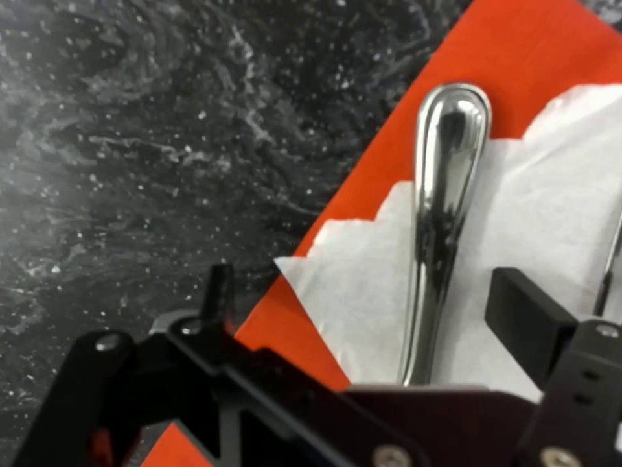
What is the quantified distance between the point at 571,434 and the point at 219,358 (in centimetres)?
6.3

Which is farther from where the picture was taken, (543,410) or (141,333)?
(141,333)

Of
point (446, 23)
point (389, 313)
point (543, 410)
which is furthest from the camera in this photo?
point (389, 313)

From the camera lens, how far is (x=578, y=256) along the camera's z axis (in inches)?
6.32

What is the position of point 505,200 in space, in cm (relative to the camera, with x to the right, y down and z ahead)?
(6.2, -1.0, 15.7)

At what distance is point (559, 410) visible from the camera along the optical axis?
83 millimetres

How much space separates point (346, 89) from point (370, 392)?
94mm

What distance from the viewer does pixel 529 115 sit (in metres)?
0.150

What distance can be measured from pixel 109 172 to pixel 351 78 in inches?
3.45

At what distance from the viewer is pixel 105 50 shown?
150 millimetres

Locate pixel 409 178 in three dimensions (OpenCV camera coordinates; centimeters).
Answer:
(3.2, -1.8, 15.7)

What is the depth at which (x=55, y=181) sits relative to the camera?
16.2 cm

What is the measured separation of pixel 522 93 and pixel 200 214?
109 mm

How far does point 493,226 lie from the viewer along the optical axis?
0.159 metres

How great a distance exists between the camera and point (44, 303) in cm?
17.5

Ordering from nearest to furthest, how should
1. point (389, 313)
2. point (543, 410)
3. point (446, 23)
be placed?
point (543, 410), point (446, 23), point (389, 313)

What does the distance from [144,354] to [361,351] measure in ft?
0.288

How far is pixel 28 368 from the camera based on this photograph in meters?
0.183

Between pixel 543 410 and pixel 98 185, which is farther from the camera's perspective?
pixel 98 185

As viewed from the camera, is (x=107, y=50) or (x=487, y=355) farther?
(x=487, y=355)

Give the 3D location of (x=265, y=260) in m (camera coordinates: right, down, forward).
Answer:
(-0.016, 0.010, 0.167)

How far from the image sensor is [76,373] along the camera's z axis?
9.3cm

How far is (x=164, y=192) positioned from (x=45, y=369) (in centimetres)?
9.1
